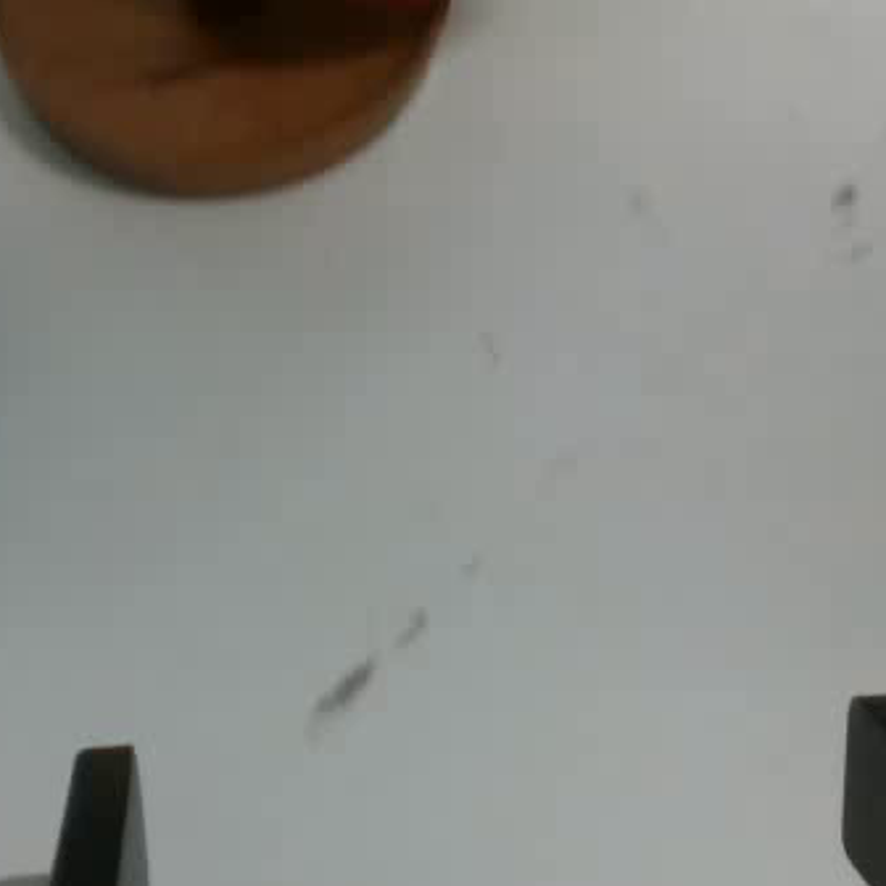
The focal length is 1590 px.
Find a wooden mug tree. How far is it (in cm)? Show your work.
Pixel: (199, 72)
Edge pixels: (11, 73), (420, 73)
Apparent span = 420 - 11 = 409 px
Actual span ≈ 12.9 cm
Depth = focal length × actual span / apparent span = 1590 × 12.9 / 409 = 50.1 cm
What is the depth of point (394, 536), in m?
0.452
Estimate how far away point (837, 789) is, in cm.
41.7
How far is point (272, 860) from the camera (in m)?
0.414
